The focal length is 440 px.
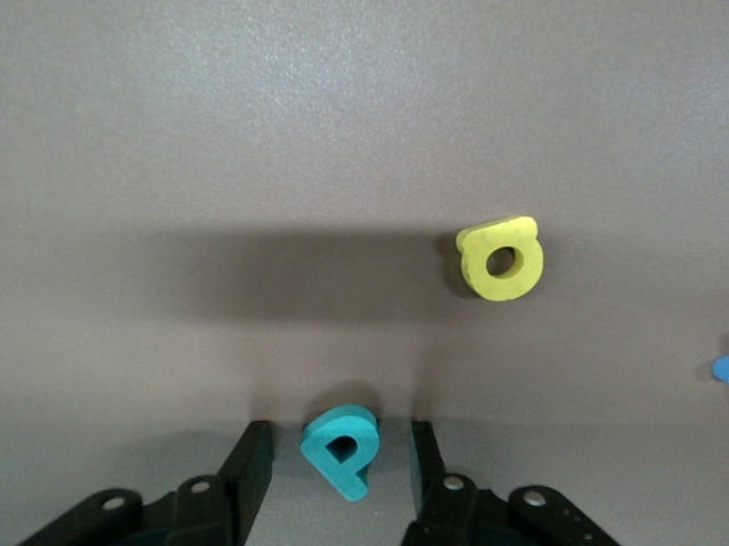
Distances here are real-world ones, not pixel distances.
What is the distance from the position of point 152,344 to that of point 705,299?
0.617ft

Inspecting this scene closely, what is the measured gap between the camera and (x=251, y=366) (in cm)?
14.7

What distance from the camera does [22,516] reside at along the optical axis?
154 millimetres

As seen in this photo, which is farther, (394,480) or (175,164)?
(394,480)

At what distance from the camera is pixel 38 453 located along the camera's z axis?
0.149m

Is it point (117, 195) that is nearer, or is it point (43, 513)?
point (117, 195)

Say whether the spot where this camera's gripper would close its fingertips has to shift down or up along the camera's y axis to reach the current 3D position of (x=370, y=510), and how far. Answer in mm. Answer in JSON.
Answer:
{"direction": "down", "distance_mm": 24}

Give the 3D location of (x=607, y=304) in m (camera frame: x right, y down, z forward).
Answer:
(0.082, 0.009, 0.150)

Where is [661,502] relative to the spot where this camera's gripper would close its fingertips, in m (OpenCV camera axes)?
(0.125, 0.026, 0.007)

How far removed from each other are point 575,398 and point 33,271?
0.185 meters

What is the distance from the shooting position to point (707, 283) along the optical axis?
15.1 cm

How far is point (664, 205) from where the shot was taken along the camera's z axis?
0.143 meters

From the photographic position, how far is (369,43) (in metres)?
0.126

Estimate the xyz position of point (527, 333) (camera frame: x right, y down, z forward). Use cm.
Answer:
(5.5, 1.9, 15.1)

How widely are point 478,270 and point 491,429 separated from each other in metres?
0.062

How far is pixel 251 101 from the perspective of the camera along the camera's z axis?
0.128 m

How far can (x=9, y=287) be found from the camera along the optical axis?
13.5cm

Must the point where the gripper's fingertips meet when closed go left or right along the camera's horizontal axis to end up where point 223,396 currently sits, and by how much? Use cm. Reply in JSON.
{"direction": "left", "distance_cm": 3.8}

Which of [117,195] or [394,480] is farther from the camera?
[394,480]

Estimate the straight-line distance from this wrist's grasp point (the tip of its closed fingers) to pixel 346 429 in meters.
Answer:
0.021

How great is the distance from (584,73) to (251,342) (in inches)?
5.25

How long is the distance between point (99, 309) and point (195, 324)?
0.030m

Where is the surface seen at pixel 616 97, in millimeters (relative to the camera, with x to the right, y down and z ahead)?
(76, -55, 134)

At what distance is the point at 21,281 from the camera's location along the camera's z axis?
5.32 inches

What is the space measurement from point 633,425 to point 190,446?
0.160 metres
